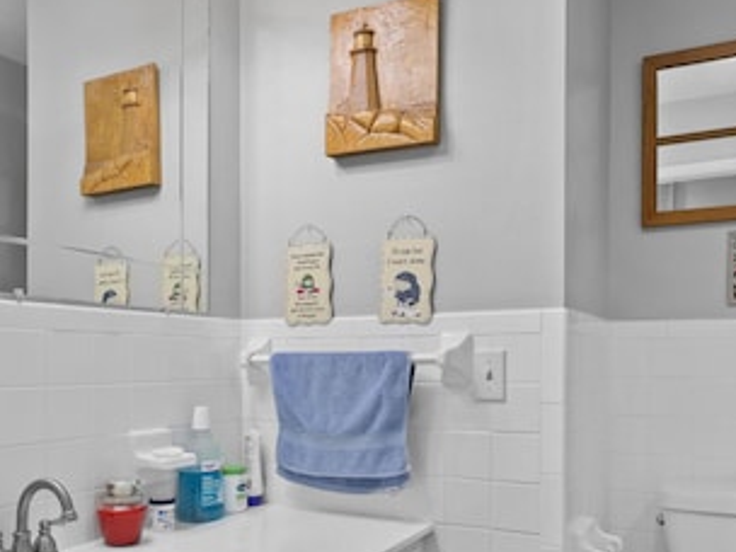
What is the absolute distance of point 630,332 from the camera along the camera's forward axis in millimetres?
2033

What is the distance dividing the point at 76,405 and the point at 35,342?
0.51 feet

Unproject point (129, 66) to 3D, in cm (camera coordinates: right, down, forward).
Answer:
(-55, -47, 165)

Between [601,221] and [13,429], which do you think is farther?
[601,221]

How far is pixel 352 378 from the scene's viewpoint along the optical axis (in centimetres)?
161

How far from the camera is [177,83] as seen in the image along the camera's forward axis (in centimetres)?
178

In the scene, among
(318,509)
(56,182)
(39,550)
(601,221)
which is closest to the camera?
(39,550)

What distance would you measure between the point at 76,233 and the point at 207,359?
1.49 ft

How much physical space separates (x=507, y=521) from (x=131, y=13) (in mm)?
1422

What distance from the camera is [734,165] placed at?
201 centimetres

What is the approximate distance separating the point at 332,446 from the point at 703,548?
3.25 feet

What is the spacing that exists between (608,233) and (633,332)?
0.96ft

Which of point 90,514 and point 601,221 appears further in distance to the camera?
point 601,221

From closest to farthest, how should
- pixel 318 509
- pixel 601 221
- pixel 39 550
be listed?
pixel 39 550 < pixel 318 509 < pixel 601 221

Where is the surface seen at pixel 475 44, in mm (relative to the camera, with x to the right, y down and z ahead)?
(239, -511, 1694)

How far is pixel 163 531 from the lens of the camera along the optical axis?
4.69ft

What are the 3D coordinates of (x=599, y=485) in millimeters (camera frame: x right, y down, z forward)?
(610, 560, 1838)

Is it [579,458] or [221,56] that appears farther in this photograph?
[221,56]

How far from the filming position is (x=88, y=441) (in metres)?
1.36

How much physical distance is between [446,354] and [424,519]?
396mm

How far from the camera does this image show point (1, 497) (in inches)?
45.9

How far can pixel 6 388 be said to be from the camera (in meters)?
1.20

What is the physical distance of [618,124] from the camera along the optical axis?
2.14 m
